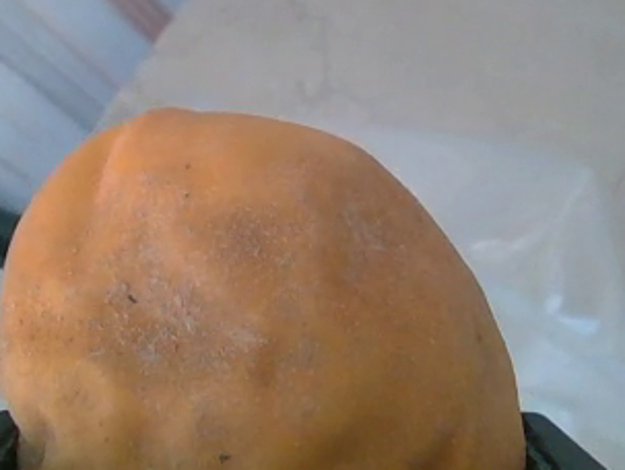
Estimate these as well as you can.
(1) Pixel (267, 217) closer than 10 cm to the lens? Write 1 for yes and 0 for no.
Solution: 1
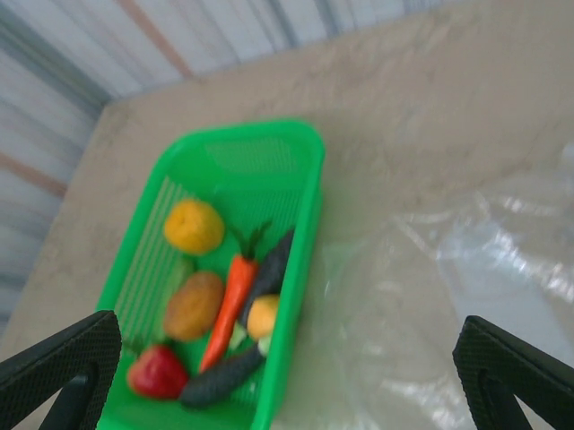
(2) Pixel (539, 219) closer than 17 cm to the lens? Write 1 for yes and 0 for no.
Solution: 0
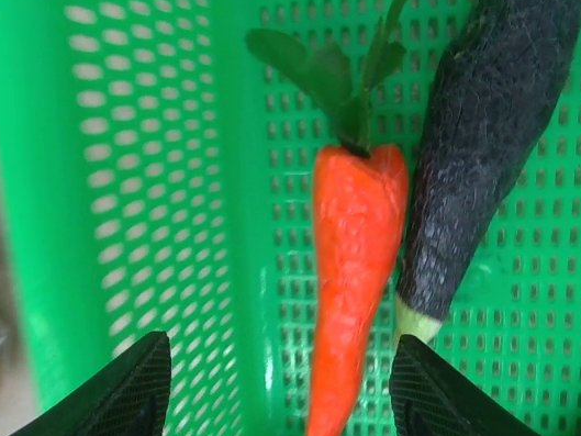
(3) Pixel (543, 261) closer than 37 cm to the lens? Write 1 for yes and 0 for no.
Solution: 1
